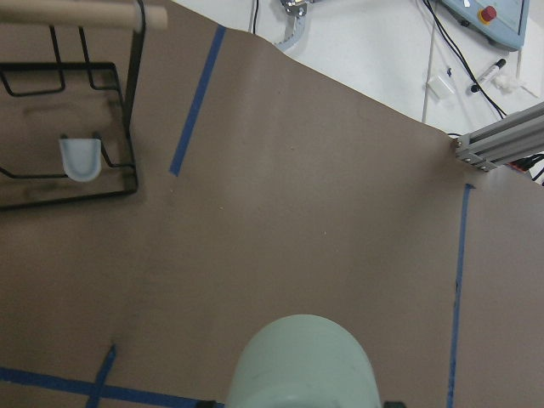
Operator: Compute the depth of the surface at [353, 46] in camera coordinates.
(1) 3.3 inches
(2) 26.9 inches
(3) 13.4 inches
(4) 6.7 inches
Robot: (2) 26.9 inches
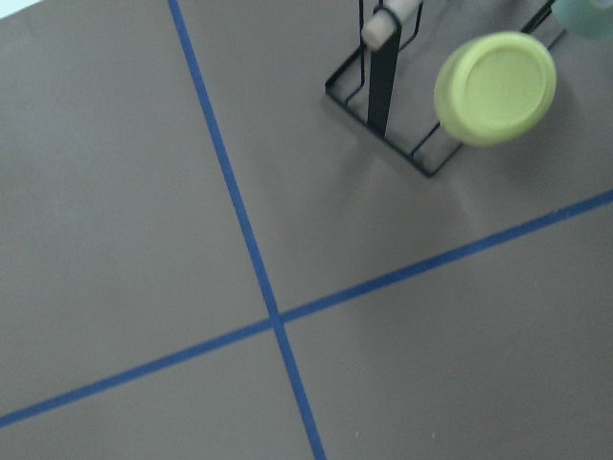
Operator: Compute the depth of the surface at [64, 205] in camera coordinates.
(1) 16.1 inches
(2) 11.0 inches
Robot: (1) 16.1 inches
